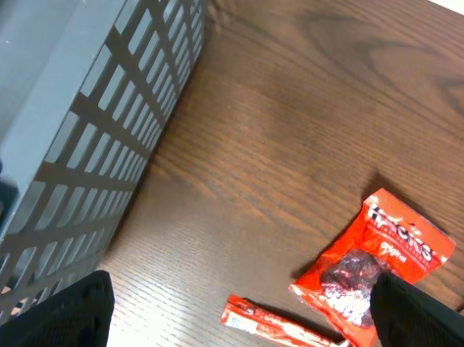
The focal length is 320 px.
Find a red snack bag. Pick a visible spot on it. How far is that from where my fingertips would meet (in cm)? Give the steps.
Where the fingertips would meet: at (236, 289), depth ~ 9.5 cm
Red snack bag: at (390, 240), depth ~ 34.7 cm
Forward = object depth - fingertip depth = 34.7 - 9.5 = 25.2 cm
Right of the fingertips ~ 16.6 cm
Down from the fingertips ~ 3.6 cm
Straight-line distance = sqrt(forward**2 + right**2 + down**2) = sqrt(25.2**2 + 16.6**2 + 3.6**2) = 30.4 cm
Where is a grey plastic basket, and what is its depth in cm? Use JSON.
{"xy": [48, 119], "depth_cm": 11.9}
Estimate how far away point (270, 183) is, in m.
0.384
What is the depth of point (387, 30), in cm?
41.0
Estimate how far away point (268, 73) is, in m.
0.399
